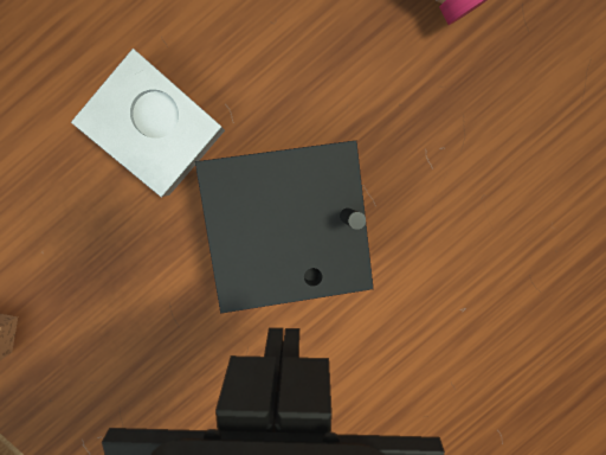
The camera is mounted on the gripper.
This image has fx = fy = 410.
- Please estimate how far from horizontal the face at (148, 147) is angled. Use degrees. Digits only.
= 0
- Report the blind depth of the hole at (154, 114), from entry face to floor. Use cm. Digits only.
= 0.6
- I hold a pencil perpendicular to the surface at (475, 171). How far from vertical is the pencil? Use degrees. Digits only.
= 0
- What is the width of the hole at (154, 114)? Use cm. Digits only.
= 3.0
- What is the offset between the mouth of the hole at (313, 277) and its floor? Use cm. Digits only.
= 1.4
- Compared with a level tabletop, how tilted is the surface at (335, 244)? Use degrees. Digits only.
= 0
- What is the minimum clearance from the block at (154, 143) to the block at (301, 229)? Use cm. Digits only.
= 0.6
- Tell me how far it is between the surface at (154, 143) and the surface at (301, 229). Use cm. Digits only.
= 11.1
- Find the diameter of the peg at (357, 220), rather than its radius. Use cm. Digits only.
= 0.9
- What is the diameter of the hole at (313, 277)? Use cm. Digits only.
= 1.1
